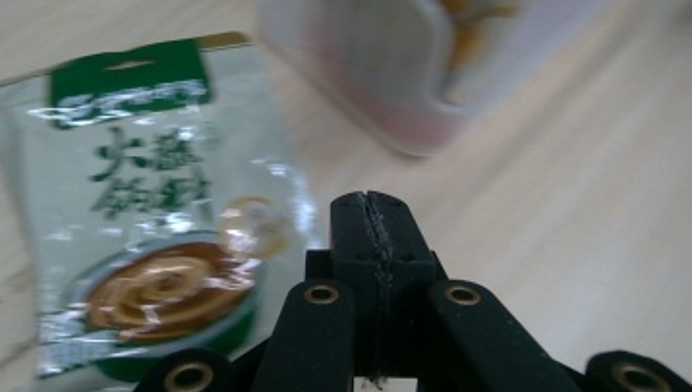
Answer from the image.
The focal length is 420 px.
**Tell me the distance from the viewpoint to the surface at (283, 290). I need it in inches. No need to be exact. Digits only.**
7

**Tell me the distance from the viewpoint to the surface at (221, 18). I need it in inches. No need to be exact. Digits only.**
9

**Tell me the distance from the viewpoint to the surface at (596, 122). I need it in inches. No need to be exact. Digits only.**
9

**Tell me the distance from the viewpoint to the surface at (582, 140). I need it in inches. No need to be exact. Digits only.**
9

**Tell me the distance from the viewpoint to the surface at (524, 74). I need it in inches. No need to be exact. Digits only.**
10

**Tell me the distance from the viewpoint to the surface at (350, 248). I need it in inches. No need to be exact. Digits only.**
3

